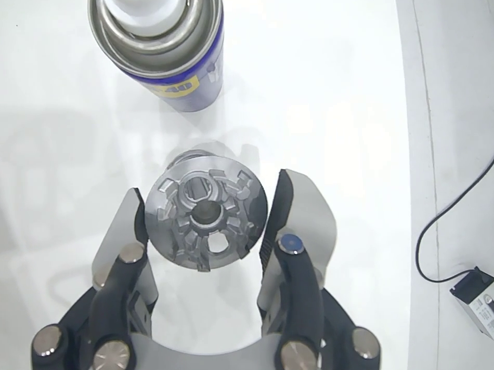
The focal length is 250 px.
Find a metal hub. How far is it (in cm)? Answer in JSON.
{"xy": [204, 226], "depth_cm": 10.0}
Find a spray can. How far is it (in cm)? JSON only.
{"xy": [157, 14], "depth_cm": 6.6}
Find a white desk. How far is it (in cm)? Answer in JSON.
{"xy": [308, 59], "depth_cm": 16.6}
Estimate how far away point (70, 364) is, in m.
0.06
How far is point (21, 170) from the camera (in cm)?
18.9
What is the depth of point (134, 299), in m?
0.07
